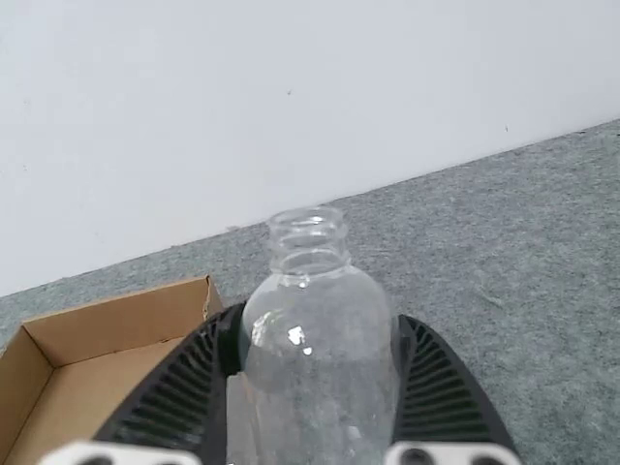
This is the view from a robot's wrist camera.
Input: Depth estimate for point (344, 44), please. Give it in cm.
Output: Around 42.0 centimeters.
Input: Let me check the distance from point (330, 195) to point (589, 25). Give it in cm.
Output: 31.0 centimeters or so.
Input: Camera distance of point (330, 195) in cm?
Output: Point (330, 195) sits about 49.1 centimeters away.
